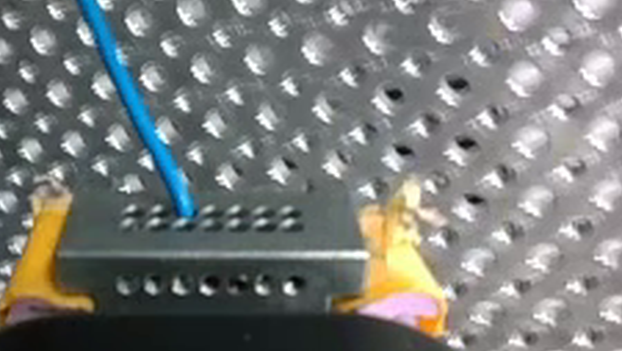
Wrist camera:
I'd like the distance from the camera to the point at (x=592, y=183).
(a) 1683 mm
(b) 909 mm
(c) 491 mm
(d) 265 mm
d
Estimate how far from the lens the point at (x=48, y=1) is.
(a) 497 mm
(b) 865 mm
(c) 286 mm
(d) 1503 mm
c
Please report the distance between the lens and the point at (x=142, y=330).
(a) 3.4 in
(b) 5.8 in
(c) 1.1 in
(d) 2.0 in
a
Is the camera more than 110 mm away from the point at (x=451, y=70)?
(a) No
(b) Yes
b
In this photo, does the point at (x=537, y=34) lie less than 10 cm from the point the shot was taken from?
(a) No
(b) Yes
a
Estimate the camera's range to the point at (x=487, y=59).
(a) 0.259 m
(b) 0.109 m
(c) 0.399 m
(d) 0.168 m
a
